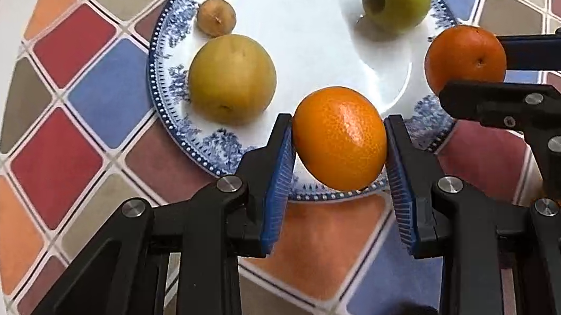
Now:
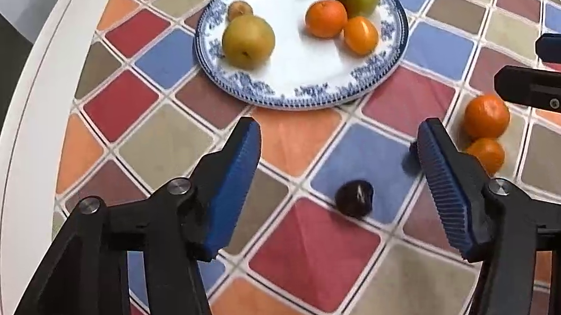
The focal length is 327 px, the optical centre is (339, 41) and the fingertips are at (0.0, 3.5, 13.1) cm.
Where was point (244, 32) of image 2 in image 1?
[225, 72]
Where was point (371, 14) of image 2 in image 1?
[417, 29]
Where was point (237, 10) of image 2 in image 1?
[212, 16]
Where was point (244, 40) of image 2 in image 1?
[225, 87]
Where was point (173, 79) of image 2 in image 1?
[121, 131]
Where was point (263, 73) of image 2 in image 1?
[257, 126]
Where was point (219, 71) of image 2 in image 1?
[188, 127]
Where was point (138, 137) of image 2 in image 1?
[81, 225]
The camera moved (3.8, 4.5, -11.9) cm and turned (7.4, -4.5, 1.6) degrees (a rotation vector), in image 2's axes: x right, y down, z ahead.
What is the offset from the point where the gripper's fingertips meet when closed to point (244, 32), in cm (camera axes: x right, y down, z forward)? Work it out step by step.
Match in image 1: (225, 72)
Lens distortion: small
Without the rotation = (225, 72) rotated by (-7.4, 4.5, -1.6) degrees = (253, 117)
Shift in y = 117 - 32 = 85 px
Pixels from centre = 117 - 41 = 76 px
Depth = (focal length * move down - pixels from centre * move ahead) / shift = (327 * 4.5 - 76 * (-11.9)) / 85 = (1471.5 - (-904.4)) / 85 = 2375.9 / 85 = 28.0 cm
Right of the camera ~ -8.3 cm
Down from the camera ~ -0.8 cm
Offset = (right, down, depth) - fingertips = (-8.3, -0.8, 28.0) - (0.0, 3.5, 13.1) = (-8.3, -4.3, 14.9) cm
Between the fingers? no
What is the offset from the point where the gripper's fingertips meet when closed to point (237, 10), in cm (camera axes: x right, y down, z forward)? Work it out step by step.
Match in image 1: (212, 16)
Lens distortion: small
Without the rotation = (212, 16) rotated by (-7.4, 4.5, -1.6) degrees = (241, 62)
Shift in y = 62 - 10 = 52 px
Pixels from centre = 62 - 41 = 21 px
Depth = (focal length * move down - pixels from centre * move ahead) / shift = (327 * 4.5 - 21 * (-11.9)) / 52 = (1471.5 - (-249.9)) / 52 = 1721.4 / 52 = 33.1 cm
Right of the camera ~ -10.7 cm
Down from the camera ~ -3.3 cm
Offset = (right, down, depth) - fingertips = (-10.7, -3.3, 33.1) - (0.0, 3.5, 13.1) = (-10.7, -6.8, 20.0) cm
Between the fingers? no
